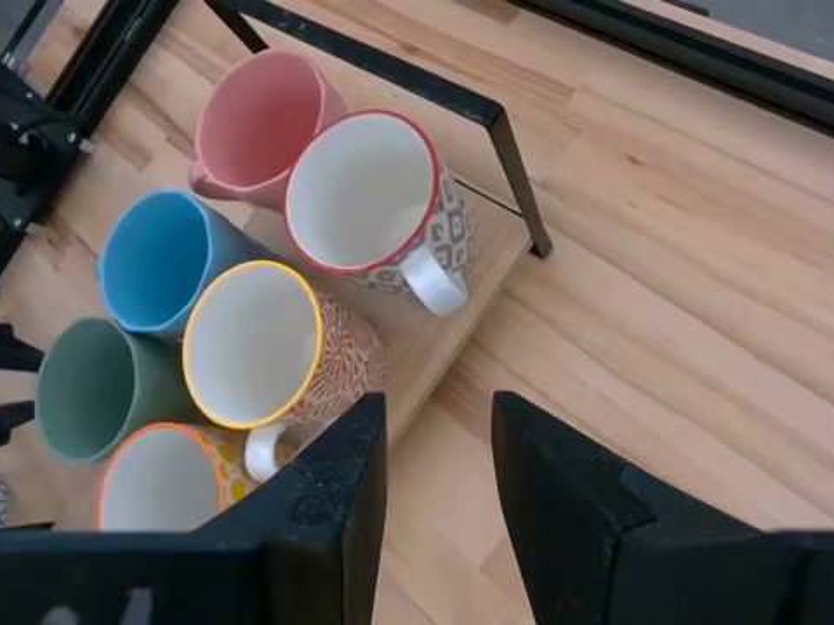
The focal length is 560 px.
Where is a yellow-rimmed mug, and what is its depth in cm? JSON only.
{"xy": [285, 361], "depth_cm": 29.1}
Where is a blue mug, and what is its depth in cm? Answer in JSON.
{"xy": [174, 245], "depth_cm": 37.9}
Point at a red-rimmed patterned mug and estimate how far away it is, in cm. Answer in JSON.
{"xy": [374, 205], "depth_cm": 28.8}
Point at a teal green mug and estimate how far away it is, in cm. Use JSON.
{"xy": [112, 389], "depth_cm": 38.3}
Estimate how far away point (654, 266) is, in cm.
35.9
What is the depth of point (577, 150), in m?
0.394
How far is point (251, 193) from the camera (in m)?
0.323
